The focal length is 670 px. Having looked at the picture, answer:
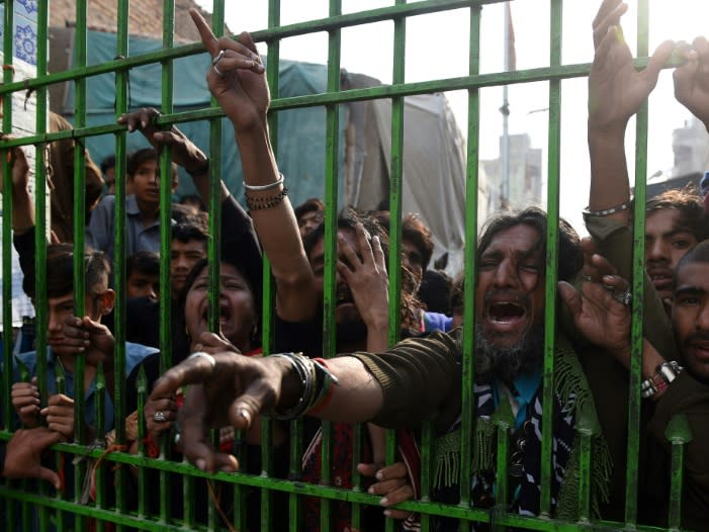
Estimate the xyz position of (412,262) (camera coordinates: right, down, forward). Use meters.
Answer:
(0.31, -0.02, 3.54)

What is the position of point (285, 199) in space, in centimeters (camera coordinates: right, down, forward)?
(-18, -18, 179)

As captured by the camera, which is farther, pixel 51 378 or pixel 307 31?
pixel 51 378

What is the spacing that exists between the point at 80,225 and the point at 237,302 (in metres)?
0.56

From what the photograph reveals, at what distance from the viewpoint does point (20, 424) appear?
2383 mm

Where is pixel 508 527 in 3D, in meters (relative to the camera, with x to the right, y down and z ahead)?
(0.34, 0.59, 1.49)

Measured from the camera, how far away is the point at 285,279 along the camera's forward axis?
1.84 meters

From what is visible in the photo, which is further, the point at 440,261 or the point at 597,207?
the point at 440,261

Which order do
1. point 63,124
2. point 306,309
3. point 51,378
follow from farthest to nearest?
1. point 63,124
2. point 51,378
3. point 306,309

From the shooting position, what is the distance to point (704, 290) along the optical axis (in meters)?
1.63

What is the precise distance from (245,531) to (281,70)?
5.63 meters

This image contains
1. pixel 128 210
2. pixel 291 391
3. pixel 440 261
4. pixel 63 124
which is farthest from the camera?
pixel 440 261

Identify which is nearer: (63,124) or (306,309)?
(306,309)

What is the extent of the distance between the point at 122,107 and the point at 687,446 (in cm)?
172

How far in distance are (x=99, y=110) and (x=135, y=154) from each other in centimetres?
308

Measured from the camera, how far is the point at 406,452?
1689 millimetres

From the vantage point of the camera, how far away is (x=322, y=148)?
6.96m

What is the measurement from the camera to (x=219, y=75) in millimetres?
1654

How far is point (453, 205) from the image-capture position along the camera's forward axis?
8.40 meters

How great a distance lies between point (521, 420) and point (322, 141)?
5609 millimetres

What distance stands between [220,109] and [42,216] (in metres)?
0.80

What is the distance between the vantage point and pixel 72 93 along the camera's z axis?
292 inches

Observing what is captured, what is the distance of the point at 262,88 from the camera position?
1700mm
